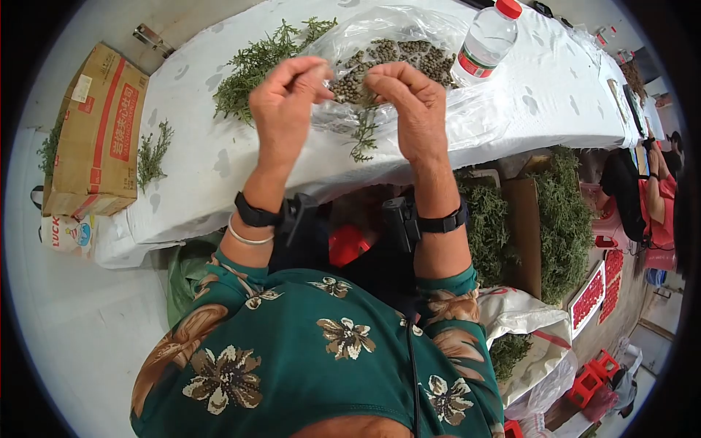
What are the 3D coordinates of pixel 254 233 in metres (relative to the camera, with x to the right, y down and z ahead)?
(-0.118, 0.013, 0.264)

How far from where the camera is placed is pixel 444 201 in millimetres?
233

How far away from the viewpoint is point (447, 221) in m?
0.249

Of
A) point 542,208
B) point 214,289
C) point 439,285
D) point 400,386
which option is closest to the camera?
point 400,386

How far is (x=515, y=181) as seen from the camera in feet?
2.094

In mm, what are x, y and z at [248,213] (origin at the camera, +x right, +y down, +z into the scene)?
(-117, -12, 243)

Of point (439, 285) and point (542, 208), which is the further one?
point (542, 208)

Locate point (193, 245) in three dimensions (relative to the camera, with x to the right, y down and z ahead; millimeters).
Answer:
(-632, 88, 749)

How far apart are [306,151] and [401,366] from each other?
12.55 inches

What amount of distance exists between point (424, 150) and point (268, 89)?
0.157 m

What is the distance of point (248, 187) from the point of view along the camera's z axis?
0.229 metres

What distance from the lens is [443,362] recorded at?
0.204 m

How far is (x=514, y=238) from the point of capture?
72.7cm

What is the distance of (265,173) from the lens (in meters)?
0.212

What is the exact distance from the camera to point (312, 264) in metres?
0.560

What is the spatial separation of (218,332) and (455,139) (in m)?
0.410

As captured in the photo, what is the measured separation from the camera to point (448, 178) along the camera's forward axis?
219 mm

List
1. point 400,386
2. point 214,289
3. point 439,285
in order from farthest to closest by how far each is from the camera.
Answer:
point 439,285 → point 214,289 → point 400,386

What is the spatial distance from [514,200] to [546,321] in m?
0.464

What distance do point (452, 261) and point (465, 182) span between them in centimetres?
50.0

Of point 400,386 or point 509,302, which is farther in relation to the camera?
point 509,302

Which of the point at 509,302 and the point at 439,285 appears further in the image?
the point at 509,302

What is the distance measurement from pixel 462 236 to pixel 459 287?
0.259ft
